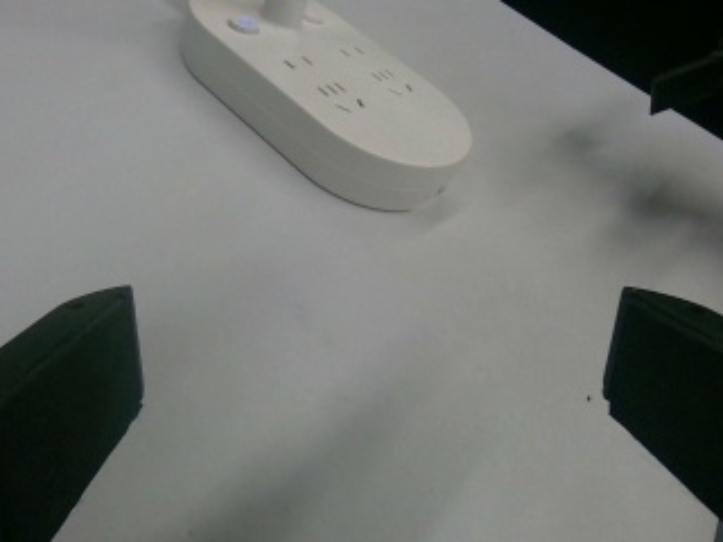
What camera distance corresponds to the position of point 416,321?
0.675ft

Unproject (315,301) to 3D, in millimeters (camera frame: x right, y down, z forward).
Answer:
(-19, 12, 193)

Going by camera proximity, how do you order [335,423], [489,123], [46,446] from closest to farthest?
1. [46,446]
2. [335,423]
3. [489,123]

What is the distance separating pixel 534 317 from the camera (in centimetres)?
23.5

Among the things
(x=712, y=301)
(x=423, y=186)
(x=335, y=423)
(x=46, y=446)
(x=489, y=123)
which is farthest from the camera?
(x=489, y=123)

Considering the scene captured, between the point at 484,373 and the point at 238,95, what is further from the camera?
the point at 238,95

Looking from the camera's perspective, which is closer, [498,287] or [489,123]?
[498,287]

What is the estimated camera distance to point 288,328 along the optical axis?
0.591ft

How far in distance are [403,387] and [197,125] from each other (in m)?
0.157

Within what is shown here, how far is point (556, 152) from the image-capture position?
0.356m

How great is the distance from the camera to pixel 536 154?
0.343 metres

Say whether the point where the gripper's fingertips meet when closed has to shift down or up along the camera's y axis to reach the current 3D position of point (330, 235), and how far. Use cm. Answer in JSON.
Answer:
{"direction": "up", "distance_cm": 2.3}

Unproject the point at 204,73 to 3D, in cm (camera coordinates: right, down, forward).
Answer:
(-8.2, -10.3, 25.0)

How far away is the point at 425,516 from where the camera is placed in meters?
0.156

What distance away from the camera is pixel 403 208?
244mm

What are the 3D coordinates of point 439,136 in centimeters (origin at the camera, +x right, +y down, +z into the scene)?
(3.8, -6.7, 24.6)

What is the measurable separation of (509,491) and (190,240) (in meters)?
0.148

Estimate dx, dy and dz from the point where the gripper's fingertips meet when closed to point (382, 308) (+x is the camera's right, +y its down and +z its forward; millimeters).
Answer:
(7, 8, 90)

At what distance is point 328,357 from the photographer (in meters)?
0.179

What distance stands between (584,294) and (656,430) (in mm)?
191

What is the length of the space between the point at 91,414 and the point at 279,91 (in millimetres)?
187

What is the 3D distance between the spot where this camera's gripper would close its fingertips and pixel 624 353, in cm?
5.2

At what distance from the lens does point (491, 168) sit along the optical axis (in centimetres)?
31.0

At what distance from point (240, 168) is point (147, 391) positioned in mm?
117

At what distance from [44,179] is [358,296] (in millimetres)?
132

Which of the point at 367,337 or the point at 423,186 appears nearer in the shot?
the point at 367,337

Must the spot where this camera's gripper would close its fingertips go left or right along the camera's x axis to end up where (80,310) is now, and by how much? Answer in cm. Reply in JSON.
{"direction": "left", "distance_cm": 4.6}
